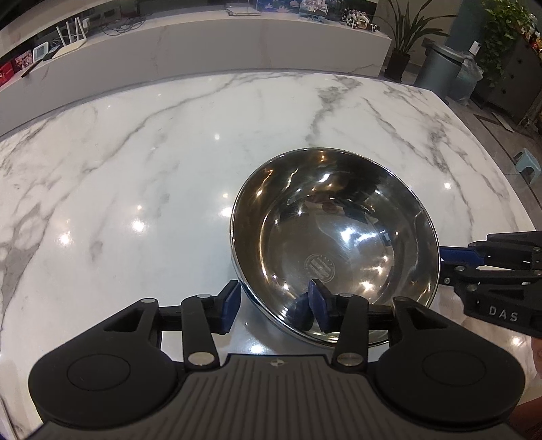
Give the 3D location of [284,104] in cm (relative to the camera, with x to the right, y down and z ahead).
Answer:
(1.1, -16.4, 31.5)

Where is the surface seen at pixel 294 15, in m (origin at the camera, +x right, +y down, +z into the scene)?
(0.101, -1.131, 1.011)

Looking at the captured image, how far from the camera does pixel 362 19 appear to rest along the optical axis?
3.398 ft

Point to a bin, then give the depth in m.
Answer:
[437,71], 1.160 m

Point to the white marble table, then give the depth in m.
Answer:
[136, 169], 0.231 m

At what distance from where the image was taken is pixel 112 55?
32.36 inches

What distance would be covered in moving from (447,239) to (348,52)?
1.39 metres

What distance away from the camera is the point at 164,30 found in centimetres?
83.5

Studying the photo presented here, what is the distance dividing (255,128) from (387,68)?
64.36 inches

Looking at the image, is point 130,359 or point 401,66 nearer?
point 130,359

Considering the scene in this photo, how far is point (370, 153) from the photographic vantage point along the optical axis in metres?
0.28

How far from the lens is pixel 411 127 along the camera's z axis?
34.0 cm

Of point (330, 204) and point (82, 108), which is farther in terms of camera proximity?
point (82, 108)

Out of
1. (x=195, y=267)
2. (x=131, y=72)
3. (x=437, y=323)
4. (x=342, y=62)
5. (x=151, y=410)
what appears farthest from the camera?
(x=342, y=62)

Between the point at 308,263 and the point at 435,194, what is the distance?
0.710 ft

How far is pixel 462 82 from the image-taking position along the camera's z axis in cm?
133.2

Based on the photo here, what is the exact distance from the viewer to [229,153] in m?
0.26

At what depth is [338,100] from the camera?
0.34 m

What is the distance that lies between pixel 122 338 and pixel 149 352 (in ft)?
0.04

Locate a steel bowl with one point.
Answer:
(334, 244)
